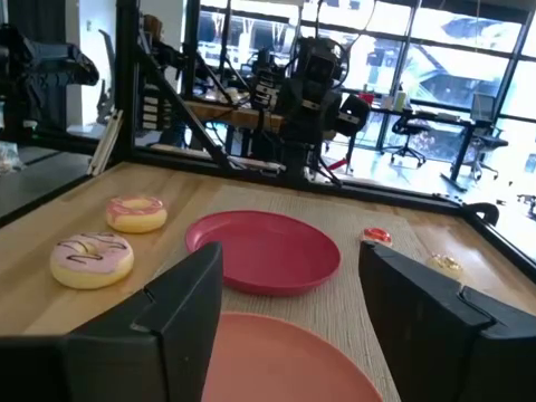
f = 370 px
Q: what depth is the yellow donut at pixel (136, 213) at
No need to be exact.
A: 0.48 meters
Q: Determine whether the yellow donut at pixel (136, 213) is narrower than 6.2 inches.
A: yes
